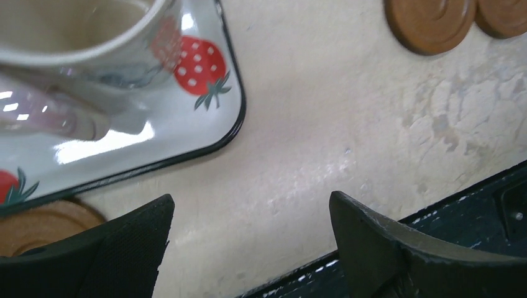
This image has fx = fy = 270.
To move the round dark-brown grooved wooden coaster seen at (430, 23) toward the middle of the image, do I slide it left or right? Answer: Left
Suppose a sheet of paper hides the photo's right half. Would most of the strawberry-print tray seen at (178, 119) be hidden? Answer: No
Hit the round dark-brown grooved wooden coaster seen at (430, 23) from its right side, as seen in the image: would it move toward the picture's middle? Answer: Yes
